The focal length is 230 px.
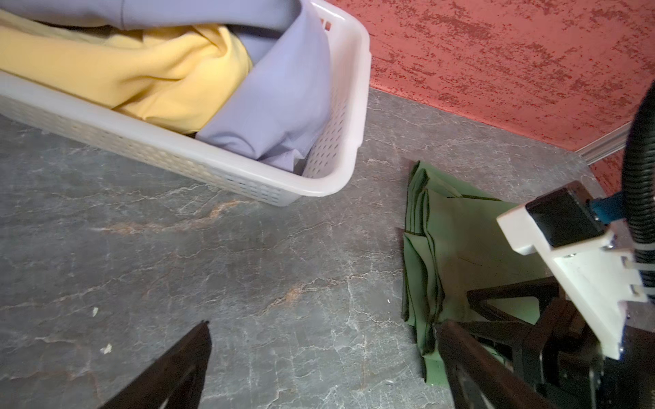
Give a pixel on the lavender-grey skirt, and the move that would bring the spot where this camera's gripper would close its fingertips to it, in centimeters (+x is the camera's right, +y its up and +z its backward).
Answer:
(283, 106), offset (-3.2, 11.9, -7.9)

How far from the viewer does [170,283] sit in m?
0.203

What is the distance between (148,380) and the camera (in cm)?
6.6

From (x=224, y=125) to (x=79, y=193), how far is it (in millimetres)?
163

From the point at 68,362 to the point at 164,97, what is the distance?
0.621 feet

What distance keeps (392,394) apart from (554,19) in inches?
21.63

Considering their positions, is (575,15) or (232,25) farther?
(575,15)

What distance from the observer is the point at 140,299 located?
0.192 m

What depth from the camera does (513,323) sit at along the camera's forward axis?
0.165 meters

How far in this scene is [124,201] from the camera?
0.220 metres

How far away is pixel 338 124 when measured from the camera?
9.03 inches

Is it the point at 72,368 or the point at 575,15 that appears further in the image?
the point at 575,15

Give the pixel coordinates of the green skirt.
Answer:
(470,241)

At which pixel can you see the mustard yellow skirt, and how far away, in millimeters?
(141, 71), 154 millimeters

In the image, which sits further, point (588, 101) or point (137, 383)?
point (588, 101)

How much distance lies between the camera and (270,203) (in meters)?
0.258

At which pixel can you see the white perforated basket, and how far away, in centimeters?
[351,106], 22.2 centimeters

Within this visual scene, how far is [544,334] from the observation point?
0.477ft

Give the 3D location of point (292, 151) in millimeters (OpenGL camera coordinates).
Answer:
(-27, 40, -192)

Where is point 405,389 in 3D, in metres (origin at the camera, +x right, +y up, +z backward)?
(0.079, -0.171, -0.225)

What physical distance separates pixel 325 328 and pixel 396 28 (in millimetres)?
424
